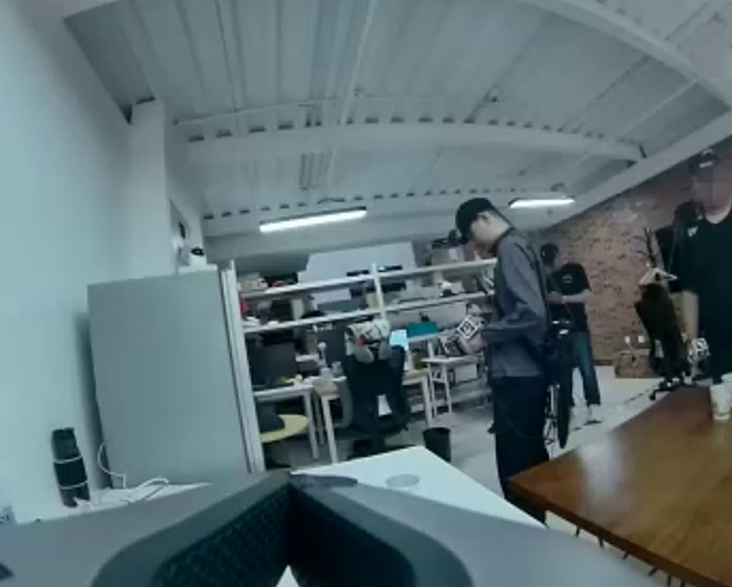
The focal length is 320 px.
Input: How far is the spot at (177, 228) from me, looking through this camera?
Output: Looks like 1.78 m.
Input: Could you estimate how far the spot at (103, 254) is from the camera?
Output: 1.18 m or so.
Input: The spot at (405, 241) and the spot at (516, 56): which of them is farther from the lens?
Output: The spot at (405, 241), I'd say.
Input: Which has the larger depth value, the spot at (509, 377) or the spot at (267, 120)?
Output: It's the spot at (267, 120).
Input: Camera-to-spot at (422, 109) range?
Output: 2.64 m from the camera.
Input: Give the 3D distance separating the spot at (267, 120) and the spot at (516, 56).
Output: Estimated: 1.98 m.
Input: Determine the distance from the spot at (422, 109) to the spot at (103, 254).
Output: Just about 2.66 m.
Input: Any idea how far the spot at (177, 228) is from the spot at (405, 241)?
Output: Roughly 3.31 m.
